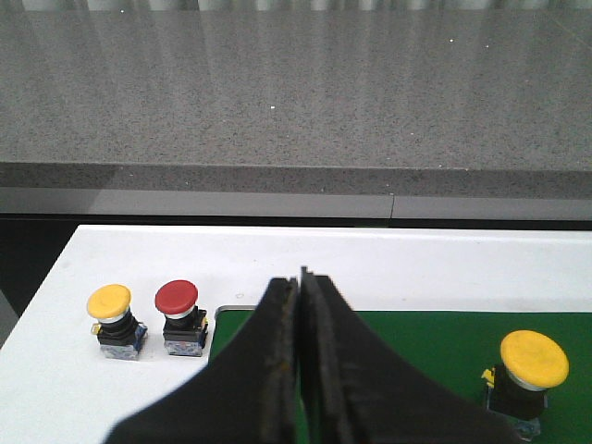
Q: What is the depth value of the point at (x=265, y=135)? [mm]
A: 593 mm
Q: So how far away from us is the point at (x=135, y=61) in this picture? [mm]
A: 804 mm
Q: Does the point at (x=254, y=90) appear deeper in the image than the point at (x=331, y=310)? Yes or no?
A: yes
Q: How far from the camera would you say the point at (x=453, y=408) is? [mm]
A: 63 mm
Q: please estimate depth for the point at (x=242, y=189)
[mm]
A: 563 mm
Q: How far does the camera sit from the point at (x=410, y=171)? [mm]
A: 530 mm
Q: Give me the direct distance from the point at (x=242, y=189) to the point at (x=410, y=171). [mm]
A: 203 mm
